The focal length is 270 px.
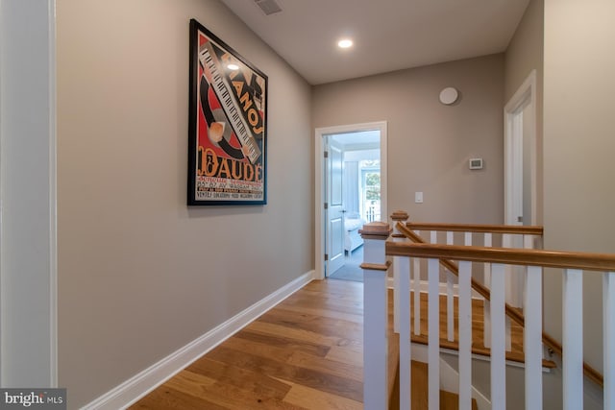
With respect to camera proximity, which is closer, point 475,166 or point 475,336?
point 475,336

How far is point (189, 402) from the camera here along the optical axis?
1.51 meters

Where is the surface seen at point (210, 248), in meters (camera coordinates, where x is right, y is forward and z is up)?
(-0.73, 2.07, -0.33)

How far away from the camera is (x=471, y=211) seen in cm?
303

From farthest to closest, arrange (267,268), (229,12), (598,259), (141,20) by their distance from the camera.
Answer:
(267,268), (229,12), (141,20), (598,259)

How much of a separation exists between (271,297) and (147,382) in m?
1.35

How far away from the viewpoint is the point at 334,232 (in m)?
4.20

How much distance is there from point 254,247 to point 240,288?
1.27ft

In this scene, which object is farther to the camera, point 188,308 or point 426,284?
point 426,284

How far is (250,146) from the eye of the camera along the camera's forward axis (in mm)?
2400

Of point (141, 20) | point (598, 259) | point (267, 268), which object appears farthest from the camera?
point (267, 268)

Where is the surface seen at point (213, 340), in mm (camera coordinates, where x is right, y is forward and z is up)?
(-710, 2068, -1027)

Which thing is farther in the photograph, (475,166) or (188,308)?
(475,166)

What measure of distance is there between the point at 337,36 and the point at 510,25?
60.4 inches

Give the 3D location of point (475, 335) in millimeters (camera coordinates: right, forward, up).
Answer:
(1296, 2109, -1010)

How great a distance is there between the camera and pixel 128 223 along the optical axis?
150cm

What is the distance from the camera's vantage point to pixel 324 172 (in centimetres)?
383

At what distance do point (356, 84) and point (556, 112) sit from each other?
2225 mm

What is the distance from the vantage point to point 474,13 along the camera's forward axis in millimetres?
2291

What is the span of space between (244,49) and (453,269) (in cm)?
242

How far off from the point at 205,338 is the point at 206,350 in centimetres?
9

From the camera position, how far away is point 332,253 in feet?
13.5

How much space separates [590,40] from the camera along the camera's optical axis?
5.32 feet
